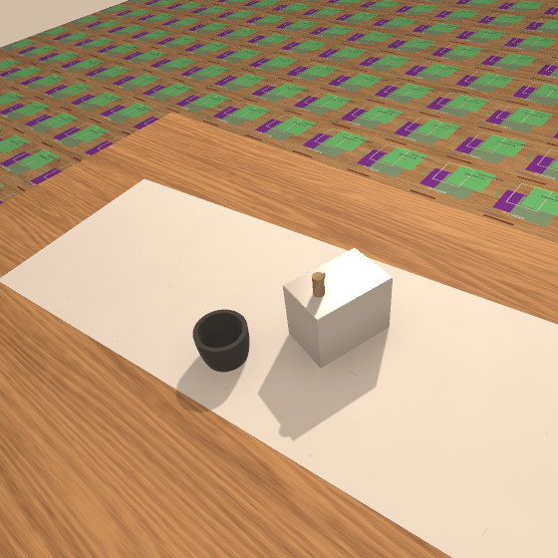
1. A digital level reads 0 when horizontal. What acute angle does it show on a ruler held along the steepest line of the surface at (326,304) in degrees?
0°
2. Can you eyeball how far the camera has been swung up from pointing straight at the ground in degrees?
47°
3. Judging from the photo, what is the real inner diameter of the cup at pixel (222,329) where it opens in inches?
1.6 in
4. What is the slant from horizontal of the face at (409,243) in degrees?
0°
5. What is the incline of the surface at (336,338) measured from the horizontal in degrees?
90°
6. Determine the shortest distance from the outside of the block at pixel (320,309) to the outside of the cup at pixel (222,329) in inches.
1.5 in
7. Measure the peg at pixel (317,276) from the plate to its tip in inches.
0.8 in
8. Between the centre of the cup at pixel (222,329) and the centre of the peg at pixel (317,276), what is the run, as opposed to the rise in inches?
3.6 in
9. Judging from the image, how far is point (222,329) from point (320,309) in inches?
4.4 in
